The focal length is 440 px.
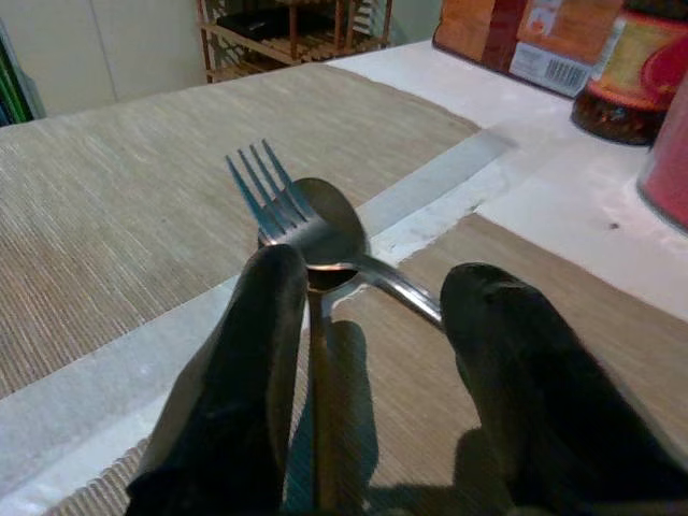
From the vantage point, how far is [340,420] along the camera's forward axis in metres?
0.11

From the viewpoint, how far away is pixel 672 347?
0.14 meters

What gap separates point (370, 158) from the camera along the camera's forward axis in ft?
0.73

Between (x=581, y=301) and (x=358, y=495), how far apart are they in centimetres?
10.8

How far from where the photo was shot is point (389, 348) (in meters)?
0.13

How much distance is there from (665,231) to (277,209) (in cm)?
18.0

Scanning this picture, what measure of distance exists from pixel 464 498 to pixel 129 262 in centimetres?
12.4

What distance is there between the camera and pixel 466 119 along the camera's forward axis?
10.88 inches

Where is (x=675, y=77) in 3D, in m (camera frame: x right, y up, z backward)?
(0.187, 0.099, -0.241)

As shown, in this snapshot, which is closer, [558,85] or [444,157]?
[444,157]

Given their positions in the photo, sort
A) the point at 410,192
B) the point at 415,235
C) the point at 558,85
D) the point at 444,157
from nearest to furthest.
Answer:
1. the point at 415,235
2. the point at 410,192
3. the point at 444,157
4. the point at 558,85

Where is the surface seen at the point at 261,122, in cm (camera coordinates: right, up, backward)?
(-4.6, 7.5, -24.4)

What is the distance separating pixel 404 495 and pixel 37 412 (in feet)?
0.30

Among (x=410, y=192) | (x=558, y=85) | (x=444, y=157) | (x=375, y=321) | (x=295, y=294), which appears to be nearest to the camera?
(x=295, y=294)

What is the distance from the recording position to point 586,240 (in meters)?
0.19

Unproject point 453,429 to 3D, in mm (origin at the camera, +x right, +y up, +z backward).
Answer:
(28, -45, -111)

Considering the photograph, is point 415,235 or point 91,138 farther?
point 91,138

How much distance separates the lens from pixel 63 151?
0.653 ft

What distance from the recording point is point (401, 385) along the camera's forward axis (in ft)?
0.39

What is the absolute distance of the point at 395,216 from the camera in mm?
186

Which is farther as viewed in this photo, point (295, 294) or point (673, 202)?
point (673, 202)

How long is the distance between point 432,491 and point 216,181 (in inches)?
5.84

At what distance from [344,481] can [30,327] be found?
3.87 inches
